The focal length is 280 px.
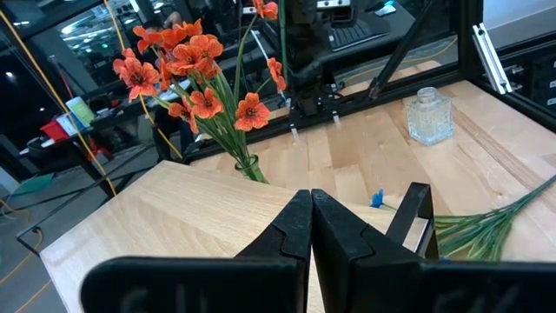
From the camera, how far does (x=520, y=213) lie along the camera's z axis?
1.093 ft

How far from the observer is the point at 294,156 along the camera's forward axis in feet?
2.053

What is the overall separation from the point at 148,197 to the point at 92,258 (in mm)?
96

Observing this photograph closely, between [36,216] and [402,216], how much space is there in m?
4.150

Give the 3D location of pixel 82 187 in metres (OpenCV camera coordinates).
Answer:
(-2.404, 0.335, 3.380)

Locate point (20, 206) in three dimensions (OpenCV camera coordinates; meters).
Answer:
(-3.334, 0.600, 3.571)

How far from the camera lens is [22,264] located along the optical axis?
2369mm

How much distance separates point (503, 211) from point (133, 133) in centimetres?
373.1

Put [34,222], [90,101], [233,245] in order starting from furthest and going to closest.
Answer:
1. [34,222]
2. [90,101]
3. [233,245]

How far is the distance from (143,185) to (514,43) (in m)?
0.822

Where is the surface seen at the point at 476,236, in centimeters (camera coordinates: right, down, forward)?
(22.7, 8.9, 32.2)

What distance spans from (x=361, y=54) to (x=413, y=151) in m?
0.503

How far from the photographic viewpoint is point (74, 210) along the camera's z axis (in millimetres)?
2900

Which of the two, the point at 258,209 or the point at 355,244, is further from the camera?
the point at 258,209

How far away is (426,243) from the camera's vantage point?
0.632 feet

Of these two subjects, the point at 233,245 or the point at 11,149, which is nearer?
the point at 233,245

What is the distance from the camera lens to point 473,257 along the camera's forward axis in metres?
0.305

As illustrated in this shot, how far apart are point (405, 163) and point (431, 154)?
45 millimetres

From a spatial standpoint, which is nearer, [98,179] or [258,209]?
[258,209]

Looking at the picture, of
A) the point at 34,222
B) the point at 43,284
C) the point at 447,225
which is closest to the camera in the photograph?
the point at 447,225

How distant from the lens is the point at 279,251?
63 mm

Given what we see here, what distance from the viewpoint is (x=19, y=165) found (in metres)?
3.608

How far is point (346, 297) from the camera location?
67mm
